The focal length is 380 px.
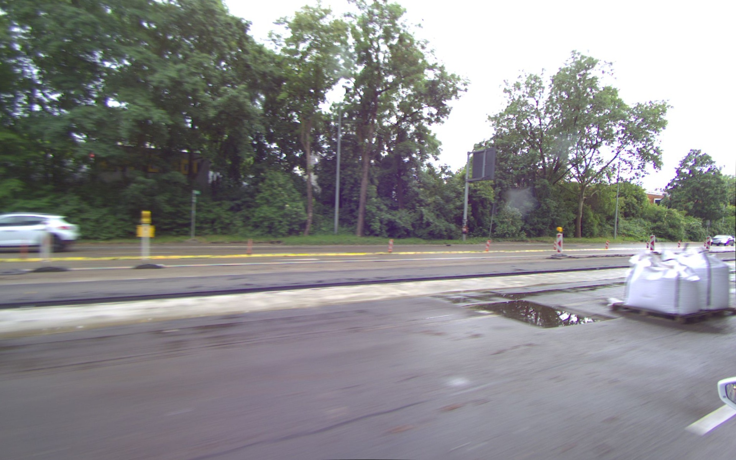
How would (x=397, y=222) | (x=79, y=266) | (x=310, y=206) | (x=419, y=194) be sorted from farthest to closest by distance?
(x=419, y=194), (x=397, y=222), (x=310, y=206), (x=79, y=266)

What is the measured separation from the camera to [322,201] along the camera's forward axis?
30690 millimetres

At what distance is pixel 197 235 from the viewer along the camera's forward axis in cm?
2169

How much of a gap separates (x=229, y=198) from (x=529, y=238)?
91.9 feet

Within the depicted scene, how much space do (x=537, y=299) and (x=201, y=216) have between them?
20.9 m

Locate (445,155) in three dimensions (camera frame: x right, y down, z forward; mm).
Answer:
(6558, -6503, 33241)

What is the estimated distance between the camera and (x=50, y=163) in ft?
71.7

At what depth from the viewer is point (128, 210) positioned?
2137cm

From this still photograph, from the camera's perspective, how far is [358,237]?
26071 millimetres

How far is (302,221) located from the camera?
28.6 metres

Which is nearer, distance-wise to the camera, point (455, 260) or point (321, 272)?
point (321, 272)

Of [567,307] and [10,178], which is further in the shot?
[10,178]

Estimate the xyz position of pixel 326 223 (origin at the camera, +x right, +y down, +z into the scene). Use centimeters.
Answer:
(-318, -66, 2716)

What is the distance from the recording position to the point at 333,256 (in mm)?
15576

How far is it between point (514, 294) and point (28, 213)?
18.6 meters

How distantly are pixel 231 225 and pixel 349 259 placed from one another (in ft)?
41.6

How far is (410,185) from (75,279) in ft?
82.8

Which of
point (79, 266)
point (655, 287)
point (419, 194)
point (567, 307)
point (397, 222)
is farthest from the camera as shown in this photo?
point (419, 194)

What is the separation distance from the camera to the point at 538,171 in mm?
39878

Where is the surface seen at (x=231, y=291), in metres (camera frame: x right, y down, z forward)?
(-2.96, 1.21, 8.04)

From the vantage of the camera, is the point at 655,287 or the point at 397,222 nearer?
the point at 655,287

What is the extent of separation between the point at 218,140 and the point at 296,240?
49.2ft

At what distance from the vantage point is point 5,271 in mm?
8891
